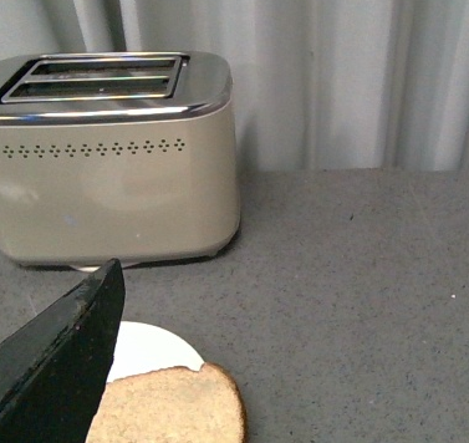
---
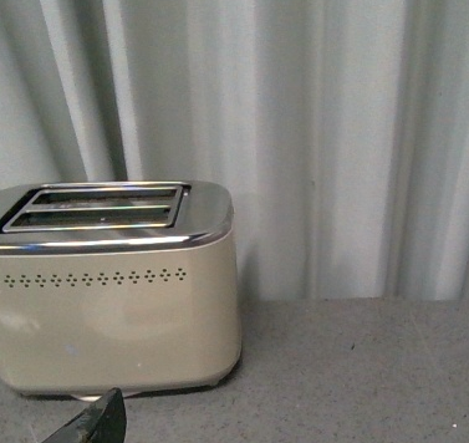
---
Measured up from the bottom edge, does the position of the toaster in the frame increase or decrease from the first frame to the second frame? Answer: Decrease
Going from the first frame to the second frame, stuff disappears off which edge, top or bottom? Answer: Bottom
